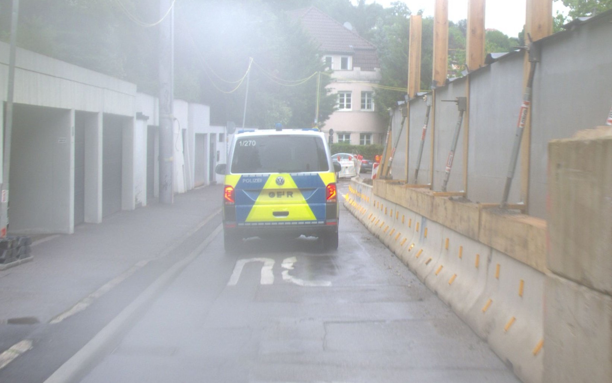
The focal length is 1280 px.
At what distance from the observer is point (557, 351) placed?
788 cm

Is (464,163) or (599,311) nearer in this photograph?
(599,311)

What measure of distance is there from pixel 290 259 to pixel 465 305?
5.46 m

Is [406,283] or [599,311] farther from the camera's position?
[406,283]

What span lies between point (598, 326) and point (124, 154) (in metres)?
24.2

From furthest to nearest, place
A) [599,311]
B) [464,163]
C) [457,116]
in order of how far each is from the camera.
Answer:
[457,116]
[464,163]
[599,311]

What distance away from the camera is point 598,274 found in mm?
6837

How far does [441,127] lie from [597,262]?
13.5 m

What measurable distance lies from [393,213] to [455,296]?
11.4 meters

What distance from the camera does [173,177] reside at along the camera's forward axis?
37.6 meters

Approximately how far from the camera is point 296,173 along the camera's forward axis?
19.4m

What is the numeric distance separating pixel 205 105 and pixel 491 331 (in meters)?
41.7

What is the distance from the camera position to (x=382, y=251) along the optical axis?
62.9ft

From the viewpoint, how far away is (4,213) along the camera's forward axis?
1706 centimetres

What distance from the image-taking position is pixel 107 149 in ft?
85.6

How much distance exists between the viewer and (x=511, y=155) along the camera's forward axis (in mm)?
13546

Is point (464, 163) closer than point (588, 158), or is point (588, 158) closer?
point (588, 158)

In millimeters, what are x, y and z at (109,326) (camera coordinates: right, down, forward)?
(-1584, 1079, 10342)

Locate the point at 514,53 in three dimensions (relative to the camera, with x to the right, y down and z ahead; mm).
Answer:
(2208, -1446, 13584)

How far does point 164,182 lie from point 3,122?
2383 cm

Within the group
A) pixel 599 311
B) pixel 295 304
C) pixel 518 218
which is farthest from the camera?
pixel 295 304

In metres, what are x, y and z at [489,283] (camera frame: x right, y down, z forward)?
(1.68, 0.83, 11.76)

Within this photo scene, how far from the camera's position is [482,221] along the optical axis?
12.6 meters
